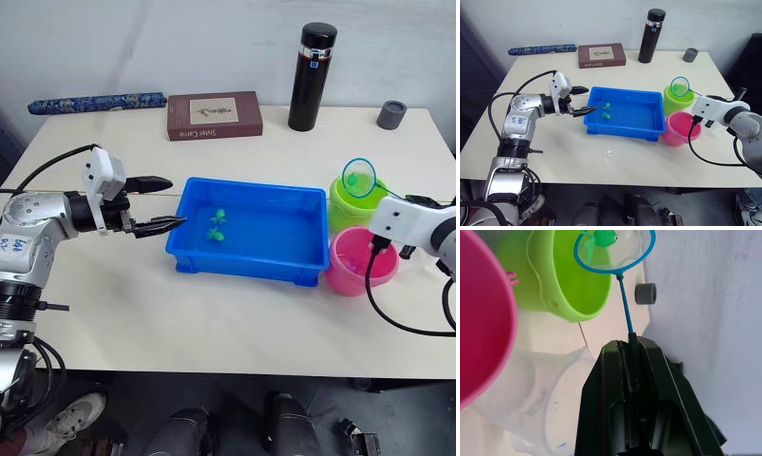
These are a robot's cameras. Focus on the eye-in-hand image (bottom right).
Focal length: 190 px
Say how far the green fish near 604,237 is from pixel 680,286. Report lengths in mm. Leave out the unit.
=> 544
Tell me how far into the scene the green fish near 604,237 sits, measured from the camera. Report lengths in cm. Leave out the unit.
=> 16.9
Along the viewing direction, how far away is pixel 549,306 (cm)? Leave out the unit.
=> 17.5
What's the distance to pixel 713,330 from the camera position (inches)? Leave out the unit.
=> 27.0
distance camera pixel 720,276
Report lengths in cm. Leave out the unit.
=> 56.8
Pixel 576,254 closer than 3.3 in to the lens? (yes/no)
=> No.
